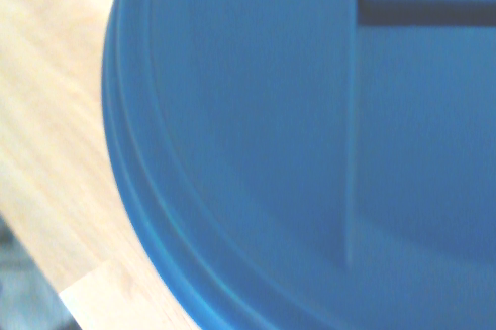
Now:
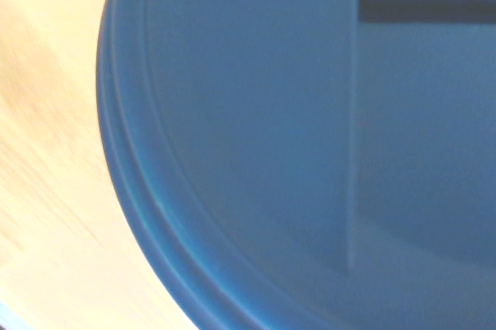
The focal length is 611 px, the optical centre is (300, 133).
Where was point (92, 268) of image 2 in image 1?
[156, 284]
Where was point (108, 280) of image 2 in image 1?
[170, 299]
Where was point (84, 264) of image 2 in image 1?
[149, 278]
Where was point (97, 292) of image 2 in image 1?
[157, 312]
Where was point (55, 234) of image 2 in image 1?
[126, 241]
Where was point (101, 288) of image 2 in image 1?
[162, 308]
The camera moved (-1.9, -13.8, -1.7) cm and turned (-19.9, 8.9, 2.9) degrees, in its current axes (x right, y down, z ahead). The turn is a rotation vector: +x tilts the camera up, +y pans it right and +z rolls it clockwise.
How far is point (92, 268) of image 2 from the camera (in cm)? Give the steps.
Match in image 1: (156, 284)
Lens distortion: small
Without the rotation = (156, 284) rotated by (19.9, -8.9, -2.9) degrees = (58, 80)
Parallax in y = 80 - 268 = -188 px
Pixels from centre = 80 - 133 = -53 px
Depth = (focal length * move down - pixels from centre * move ahead) / parallax = (611 * (-13.8) - (-53) * (-1.7)) / (-188) = (-8431.8 - 90.1) / (-188) = -8521.9 / (-188) = 45.3 cm
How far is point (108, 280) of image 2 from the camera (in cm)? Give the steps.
Match in image 1: (170, 299)
Lens distortion: small
Without the rotation = (170, 299) rotated by (19.9, -8.9, -2.9) degrees = (76, 94)
Parallax in y = 94 - 280 = -186 px
Pixels from centre = 94 - 133 = -39 px
Depth = (focal length * move down - pixels from centre * move ahead) / parallax = (611 * (-13.8) - (-39) * (-1.7)) / (-186) = (-8431.8 - 66.3) / (-186) = -8498.1 / (-186) = 45.7 cm
